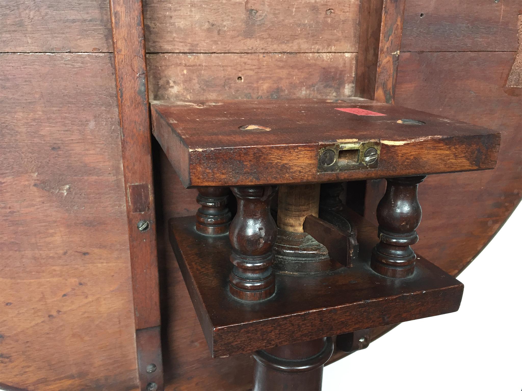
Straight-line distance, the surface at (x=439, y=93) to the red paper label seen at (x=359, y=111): 19 centimeters.
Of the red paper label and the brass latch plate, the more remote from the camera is the red paper label.
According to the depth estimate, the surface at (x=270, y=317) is 50 centimeters from the camera.
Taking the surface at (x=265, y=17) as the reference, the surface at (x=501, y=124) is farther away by 14 centimeters.
